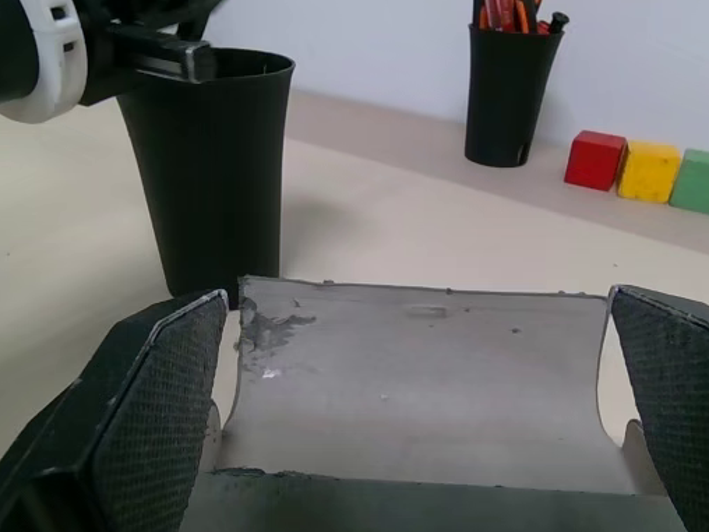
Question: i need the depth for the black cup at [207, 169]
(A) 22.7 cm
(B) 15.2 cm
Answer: A

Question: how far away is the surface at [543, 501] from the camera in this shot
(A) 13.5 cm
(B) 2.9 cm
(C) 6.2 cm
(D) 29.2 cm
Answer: A

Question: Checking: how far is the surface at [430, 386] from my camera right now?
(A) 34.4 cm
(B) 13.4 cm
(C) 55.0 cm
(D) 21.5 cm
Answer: D

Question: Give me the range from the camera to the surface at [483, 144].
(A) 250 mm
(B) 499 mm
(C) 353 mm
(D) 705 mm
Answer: B

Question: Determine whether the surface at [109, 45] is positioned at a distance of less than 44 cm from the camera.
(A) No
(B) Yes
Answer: B

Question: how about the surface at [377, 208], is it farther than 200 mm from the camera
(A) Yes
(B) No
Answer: A

